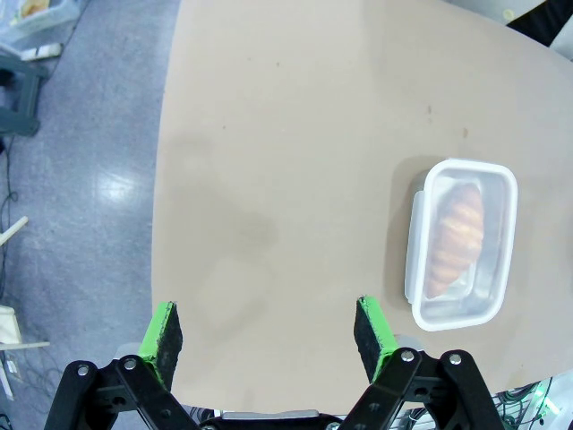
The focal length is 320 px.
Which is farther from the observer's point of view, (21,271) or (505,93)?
(21,271)

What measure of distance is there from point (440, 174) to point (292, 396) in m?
0.350

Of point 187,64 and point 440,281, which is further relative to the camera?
point 440,281

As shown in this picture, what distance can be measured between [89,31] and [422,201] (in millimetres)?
1541

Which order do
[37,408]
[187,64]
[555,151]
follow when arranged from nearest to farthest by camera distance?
[187,64] < [555,151] < [37,408]

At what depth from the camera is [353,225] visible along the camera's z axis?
37.4 cm

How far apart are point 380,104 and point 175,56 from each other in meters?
0.252

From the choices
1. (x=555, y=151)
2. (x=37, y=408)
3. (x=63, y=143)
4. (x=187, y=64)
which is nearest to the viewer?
(x=187, y=64)

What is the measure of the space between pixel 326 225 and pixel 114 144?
1.152 m

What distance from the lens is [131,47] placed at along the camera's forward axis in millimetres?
1134

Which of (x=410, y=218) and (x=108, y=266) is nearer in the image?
(x=410, y=218)

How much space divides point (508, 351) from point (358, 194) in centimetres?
37.1

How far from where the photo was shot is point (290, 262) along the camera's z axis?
14.80 inches

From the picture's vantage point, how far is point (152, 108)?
46.15 inches

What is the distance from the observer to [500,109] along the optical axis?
1.197ft

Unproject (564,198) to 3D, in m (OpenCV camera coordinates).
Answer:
(0.446, -0.034, 0.385)

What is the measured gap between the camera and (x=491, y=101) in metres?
0.363

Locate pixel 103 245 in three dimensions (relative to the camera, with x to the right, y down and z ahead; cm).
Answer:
(-78.1, 11.3, 123.5)

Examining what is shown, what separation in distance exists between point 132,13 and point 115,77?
12.14 inches

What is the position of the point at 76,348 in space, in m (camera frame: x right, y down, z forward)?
(-1.046, 0.645, 1.293)

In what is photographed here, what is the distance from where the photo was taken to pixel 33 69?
1026 mm

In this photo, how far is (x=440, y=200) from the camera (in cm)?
37.5

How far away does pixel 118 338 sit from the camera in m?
1.289
